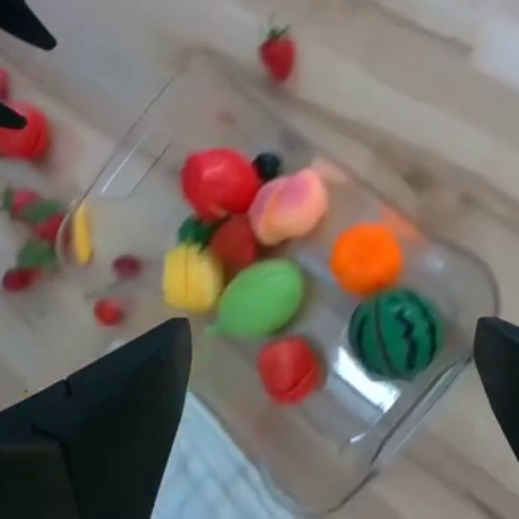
Question: If the hand sits mid-frame, which side of it, left or right, has less room to spare because of the striped watermelon ball?
Answer: Right.

Question: Would the NumPy slice img[:, :img.shape[1] // 2] include the striped watermelon ball?
Answer: No.

Question: Which way should the camera turn, right or left, for the orange near column 365, row 257 to still be visible after whatever is at the centre of the current view has left the frame?
Answer: Right.

